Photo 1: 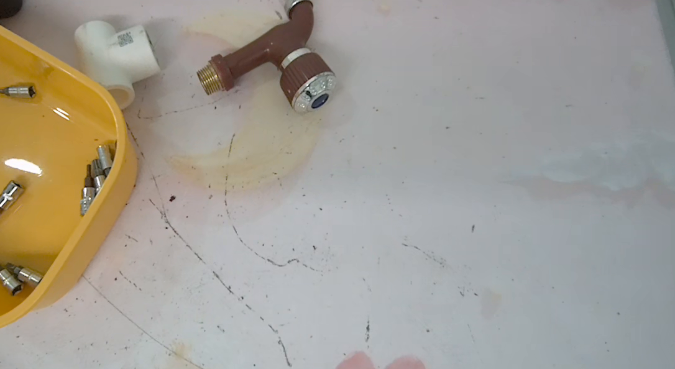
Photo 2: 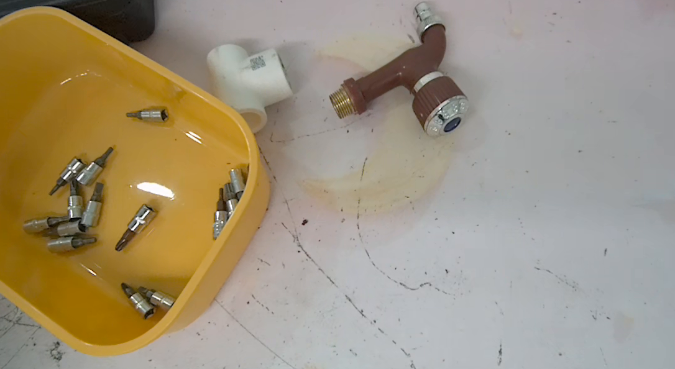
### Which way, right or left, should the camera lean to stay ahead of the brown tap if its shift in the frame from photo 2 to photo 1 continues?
Left.

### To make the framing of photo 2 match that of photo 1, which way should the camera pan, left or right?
Right.

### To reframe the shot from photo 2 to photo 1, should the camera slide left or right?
Right.

